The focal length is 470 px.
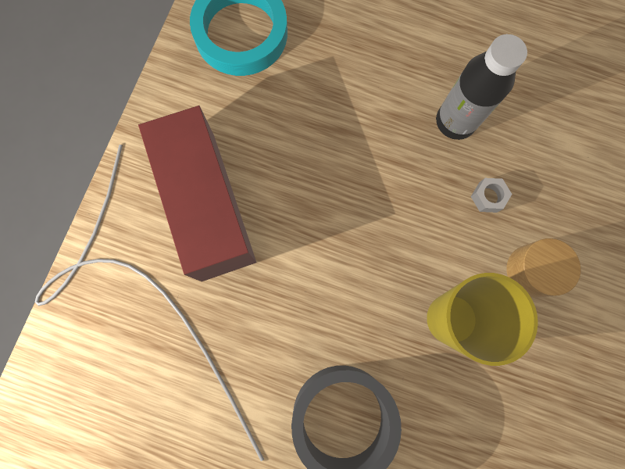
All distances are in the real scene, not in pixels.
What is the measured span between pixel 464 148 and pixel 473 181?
0.038m

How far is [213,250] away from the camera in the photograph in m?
0.412

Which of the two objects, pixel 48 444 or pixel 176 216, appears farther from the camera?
pixel 48 444

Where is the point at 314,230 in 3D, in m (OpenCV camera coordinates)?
(0.002, -0.004, 0.492)

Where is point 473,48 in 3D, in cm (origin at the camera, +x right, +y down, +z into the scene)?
(18.3, -21.0, 53.3)

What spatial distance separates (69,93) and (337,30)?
1043 mm

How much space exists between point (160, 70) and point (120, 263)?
21.7 centimetres

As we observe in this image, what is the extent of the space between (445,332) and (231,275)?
21.8 centimetres

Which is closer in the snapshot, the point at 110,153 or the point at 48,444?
the point at 48,444

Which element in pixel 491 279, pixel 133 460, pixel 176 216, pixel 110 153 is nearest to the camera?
pixel 491 279

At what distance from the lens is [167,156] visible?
1.402 ft

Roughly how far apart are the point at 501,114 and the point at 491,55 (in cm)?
14.9

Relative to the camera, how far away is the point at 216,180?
1.391 feet

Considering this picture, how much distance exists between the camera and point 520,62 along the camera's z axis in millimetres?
383

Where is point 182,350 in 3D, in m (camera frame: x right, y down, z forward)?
(-0.129, 0.115, 0.467)

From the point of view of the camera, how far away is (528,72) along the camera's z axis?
529mm

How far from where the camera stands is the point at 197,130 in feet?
1.419

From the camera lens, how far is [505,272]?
48.7cm

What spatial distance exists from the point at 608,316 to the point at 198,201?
0.423 m

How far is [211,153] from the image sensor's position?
1.406ft

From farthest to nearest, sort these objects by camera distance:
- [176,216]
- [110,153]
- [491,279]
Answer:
[110,153]
[176,216]
[491,279]

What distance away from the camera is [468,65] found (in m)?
0.424
